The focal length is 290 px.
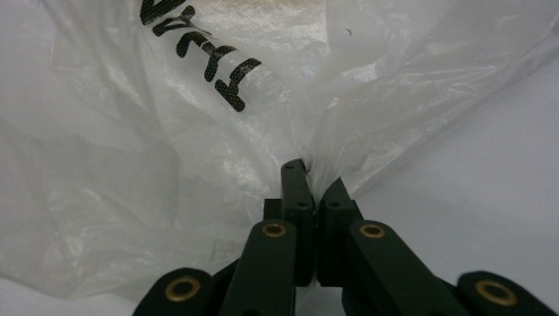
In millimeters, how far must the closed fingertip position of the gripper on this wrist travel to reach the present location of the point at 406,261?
58

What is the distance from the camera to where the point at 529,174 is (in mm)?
140

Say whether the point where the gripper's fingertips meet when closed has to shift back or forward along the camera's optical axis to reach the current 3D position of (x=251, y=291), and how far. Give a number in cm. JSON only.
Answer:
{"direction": "back", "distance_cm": 6.0}

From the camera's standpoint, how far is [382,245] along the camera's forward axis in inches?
2.53

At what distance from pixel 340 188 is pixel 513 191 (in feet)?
0.354

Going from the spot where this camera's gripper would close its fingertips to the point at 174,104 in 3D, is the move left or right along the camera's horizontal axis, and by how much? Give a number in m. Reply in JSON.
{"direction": "left", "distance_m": 0.073}

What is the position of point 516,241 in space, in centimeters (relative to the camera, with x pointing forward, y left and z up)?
(12.9, -10.8, -3.8)

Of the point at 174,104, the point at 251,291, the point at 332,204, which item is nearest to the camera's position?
the point at 251,291

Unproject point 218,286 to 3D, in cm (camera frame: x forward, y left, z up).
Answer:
(6.0, 1.3, -2.7)

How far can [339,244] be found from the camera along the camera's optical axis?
0.078 m

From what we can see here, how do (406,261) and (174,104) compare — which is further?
(174,104)

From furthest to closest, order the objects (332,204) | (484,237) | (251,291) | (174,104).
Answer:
(174,104), (484,237), (332,204), (251,291)

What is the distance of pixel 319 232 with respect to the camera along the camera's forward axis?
81mm

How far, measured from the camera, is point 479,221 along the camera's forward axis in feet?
0.442

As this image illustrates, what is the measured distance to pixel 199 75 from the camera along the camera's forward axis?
17.9cm

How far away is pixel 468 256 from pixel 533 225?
33 mm

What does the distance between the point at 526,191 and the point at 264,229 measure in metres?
0.139

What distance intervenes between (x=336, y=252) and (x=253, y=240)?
0.084 feet

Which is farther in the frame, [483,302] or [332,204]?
[332,204]

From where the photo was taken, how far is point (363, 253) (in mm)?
63

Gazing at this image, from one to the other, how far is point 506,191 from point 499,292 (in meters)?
0.109

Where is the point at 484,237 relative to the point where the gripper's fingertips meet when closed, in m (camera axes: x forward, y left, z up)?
(0.020, -0.087, -0.031)

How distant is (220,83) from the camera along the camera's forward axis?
0.571 feet

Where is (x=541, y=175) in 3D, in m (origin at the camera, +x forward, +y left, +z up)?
(0.138, -0.127, -0.009)

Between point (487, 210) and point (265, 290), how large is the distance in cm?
13.2

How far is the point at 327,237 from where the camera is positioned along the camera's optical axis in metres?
0.078
